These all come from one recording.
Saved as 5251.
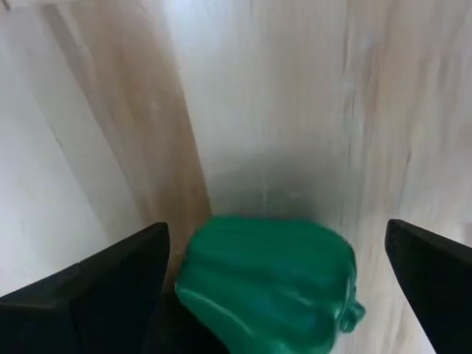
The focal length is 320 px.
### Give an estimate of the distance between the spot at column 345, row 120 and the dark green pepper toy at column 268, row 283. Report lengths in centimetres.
The distance from the spot at column 345, row 120 to the dark green pepper toy at column 268, row 283 is 5.1 centimeters.

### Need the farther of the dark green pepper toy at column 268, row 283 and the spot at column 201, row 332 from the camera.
For the dark green pepper toy at column 268, row 283 versus the spot at column 201, row 332, the deeper object is the spot at column 201, row 332.

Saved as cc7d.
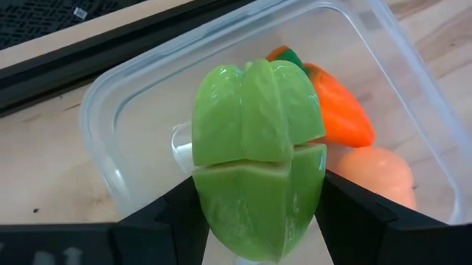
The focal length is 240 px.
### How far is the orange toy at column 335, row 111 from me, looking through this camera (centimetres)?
From the lens, the orange toy at column 335, row 111 is about 14.9 centimeters away.

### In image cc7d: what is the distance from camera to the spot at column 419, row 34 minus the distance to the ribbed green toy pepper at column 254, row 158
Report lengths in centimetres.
Depth-wise, the spot at column 419, row 34 exceeds the ribbed green toy pepper at column 254, row 158 by 13.9 centimeters.

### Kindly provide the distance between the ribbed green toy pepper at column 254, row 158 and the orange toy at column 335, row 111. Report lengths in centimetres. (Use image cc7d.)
The segment joining the ribbed green toy pepper at column 254, row 158 and the orange toy at column 335, row 111 has a length of 9.4 centimeters.

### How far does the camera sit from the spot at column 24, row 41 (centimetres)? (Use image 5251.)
From where the picture was taken, the spot at column 24, row 41 is about 8.3 centimeters away.

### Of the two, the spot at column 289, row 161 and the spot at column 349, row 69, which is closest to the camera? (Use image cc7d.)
Between the spot at column 289, row 161 and the spot at column 349, row 69, the one more in the foreground is the spot at column 289, row 161.

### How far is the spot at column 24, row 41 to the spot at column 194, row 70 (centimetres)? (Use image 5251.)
The estimated distance from the spot at column 194, row 70 to the spot at column 24, row 41 is 4.3 centimeters.

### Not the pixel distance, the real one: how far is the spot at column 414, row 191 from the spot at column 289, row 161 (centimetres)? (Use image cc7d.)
From the spot at column 414, row 191 to the spot at column 289, row 161 it is 17.6 centimeters.

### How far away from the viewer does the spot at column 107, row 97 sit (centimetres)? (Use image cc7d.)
The distance between the lens and the spot at column 107, row 97 is 17.1 centimeters.

